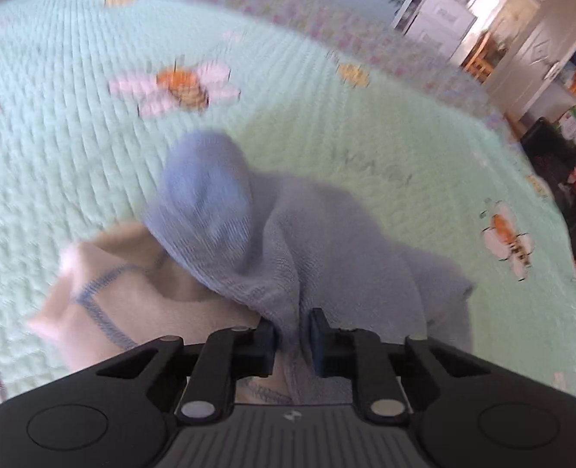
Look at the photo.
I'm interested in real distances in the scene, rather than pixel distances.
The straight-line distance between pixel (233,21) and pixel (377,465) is 32.5 in.
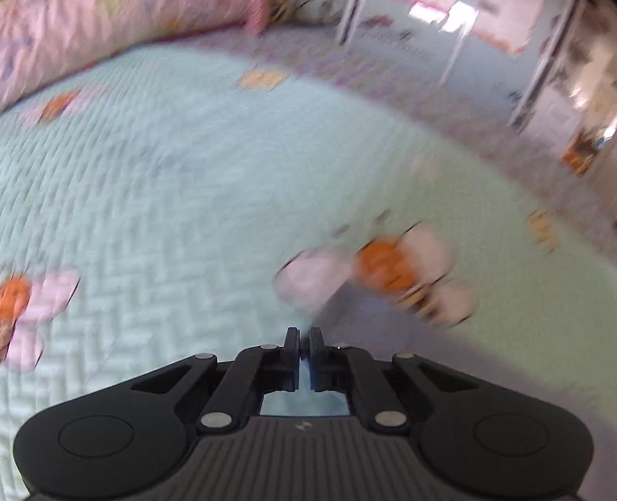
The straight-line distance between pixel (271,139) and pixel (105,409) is 14.7 in.
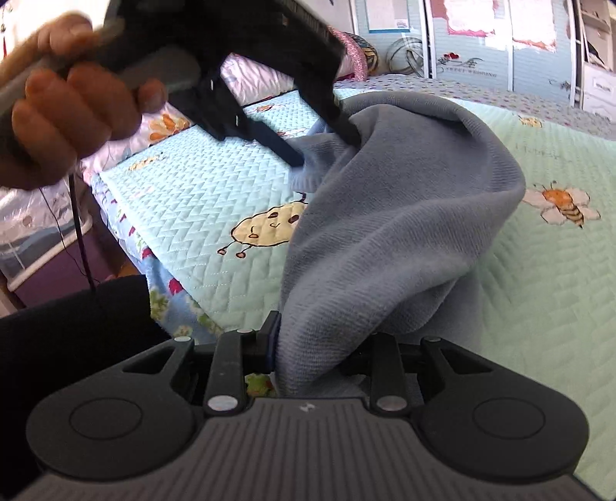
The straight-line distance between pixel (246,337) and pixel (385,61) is 114.5 in.
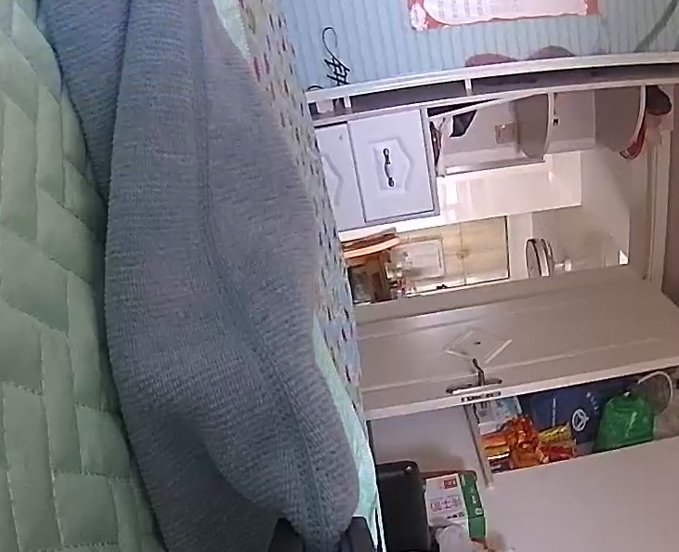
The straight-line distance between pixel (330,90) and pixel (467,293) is 59.1 in.
